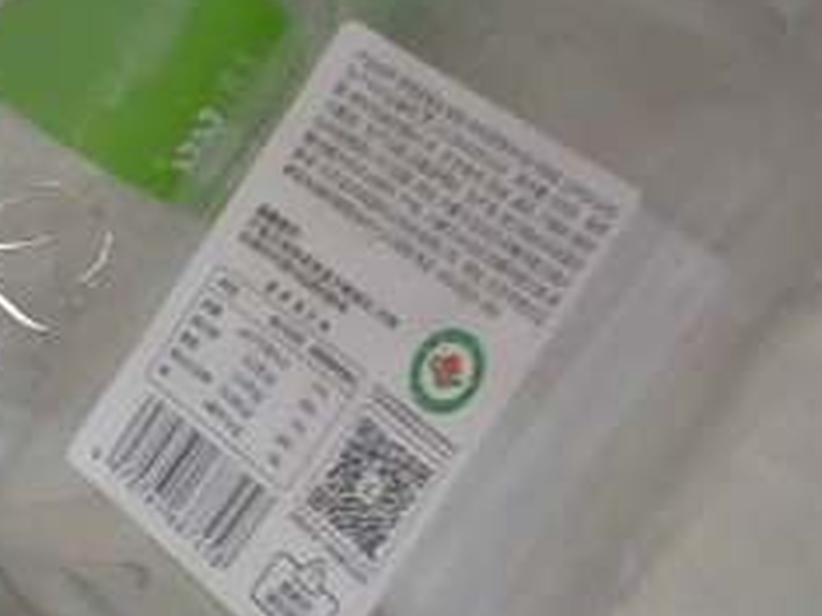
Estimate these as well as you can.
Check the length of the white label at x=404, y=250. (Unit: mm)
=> 83 millimetres.
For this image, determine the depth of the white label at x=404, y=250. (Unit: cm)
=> 20.8 centimetres.
